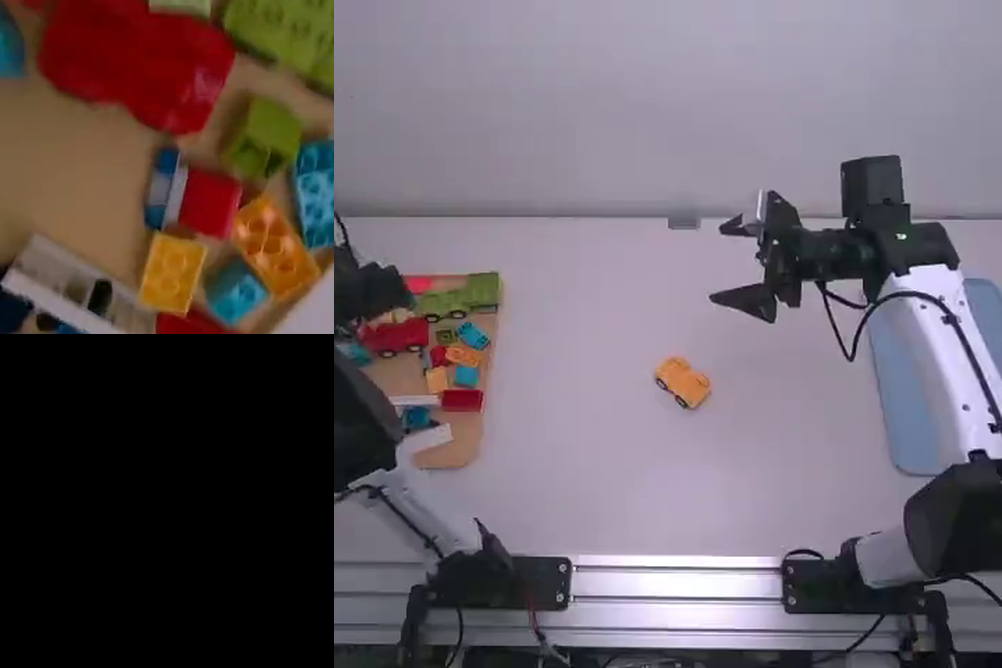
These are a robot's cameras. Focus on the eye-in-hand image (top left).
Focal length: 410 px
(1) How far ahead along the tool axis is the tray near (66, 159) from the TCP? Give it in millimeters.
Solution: 158 millimeters
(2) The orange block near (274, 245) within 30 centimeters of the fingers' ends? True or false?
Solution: true
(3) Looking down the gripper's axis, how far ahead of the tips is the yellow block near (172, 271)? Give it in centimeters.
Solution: 12.6 centimeters
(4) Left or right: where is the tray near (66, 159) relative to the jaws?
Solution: left
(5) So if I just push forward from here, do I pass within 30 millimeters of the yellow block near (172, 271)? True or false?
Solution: false
